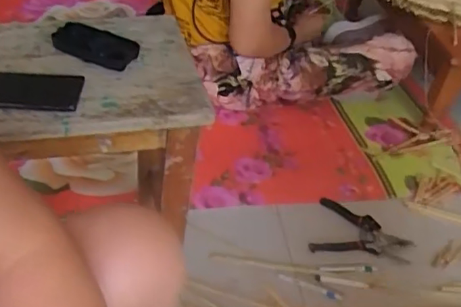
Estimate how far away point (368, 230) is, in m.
1.044
